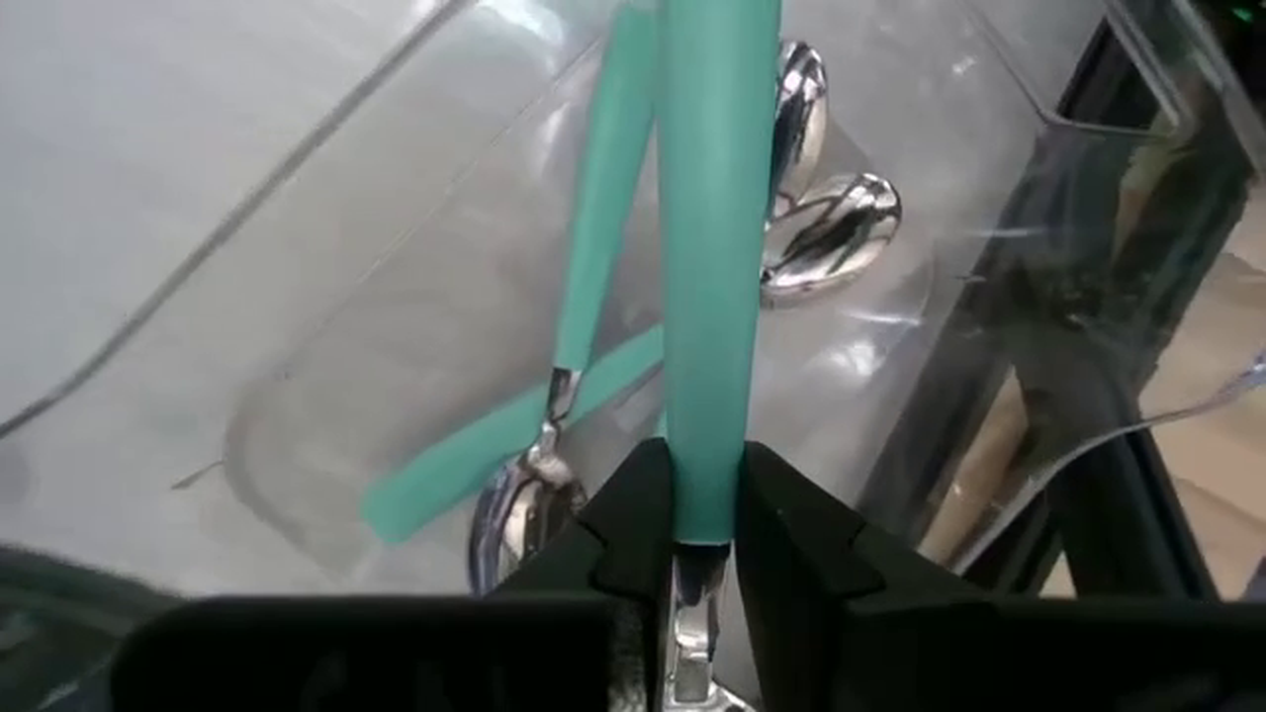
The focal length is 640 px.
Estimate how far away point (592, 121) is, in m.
0.203
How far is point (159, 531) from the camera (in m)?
0.204
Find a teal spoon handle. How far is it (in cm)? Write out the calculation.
Location: (622, 109)
Opposite edges: (579, 182), (633, 193)
Size in pixels = √((633 - 579)² + (193 - 182)²) = 55 px
Real size ≈ 1.8 cm
Depth = focal length × real size / size in pixels = 640 × 1.8 / 55 = 20.9 cm
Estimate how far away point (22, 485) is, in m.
0.195
